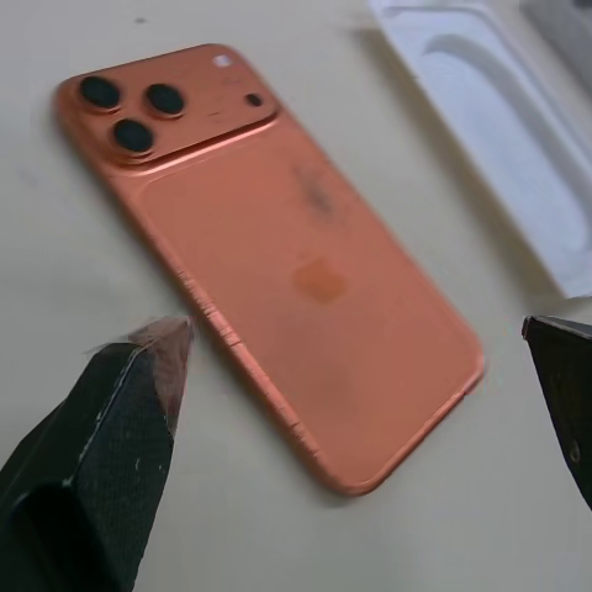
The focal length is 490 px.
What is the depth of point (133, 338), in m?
0.083
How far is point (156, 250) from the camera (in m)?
0.152
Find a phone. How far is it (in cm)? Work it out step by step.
Location: (310, 252)
Opposite edges: (118, 66), (422, 438)
Size in pixels = sqrt((422 - 118)^2 + (438 - 66)^2) = 480 px
Real size: about 16.3 cm
Depth = focal length * real size / size in pixels = 490 * 16.3 / 480 = 16.6 cm
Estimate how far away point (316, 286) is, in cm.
16.8
